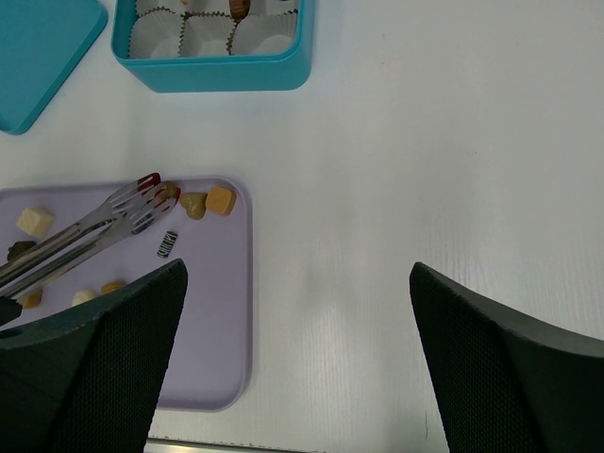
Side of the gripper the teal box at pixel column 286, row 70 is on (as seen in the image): left
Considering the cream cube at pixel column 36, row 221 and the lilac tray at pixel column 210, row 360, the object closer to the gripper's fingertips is the lilac tray.
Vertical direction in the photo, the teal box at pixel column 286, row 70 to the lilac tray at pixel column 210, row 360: down.
